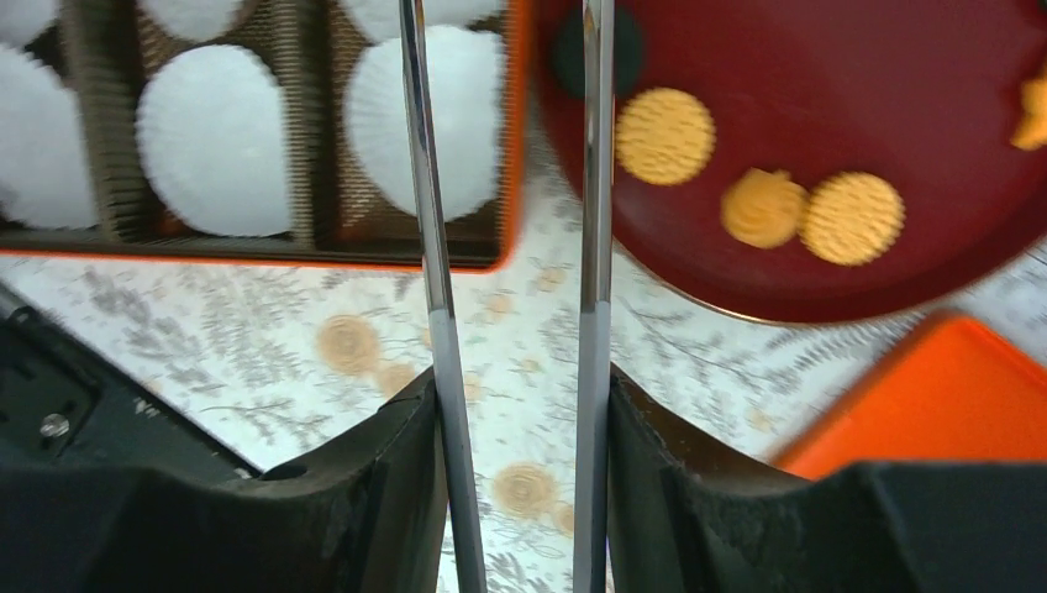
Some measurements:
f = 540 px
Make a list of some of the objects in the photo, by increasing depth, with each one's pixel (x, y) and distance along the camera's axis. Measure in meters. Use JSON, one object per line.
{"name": "brown divided box", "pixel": [111, 48], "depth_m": 0.265}
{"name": "dark green round object", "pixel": [567, 53], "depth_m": 0.265}
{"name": "white round object", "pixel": [464, 68], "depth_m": 0.271}
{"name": "dark red plate", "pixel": [920, 95], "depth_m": 0.272}
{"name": "round yellow cracker", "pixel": [664, 136], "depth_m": 0.273}
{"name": "round yellow cracker", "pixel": [762, 209], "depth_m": 0.278}
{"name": "round yellow cracker", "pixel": [851, 219], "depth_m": 0.279}
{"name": "white round object", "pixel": [211, 141], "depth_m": 0.297}
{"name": "white round object", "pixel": [45, 179], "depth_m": 0.299}
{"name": "orange plastic object", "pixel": [953, 389], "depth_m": 0.314}

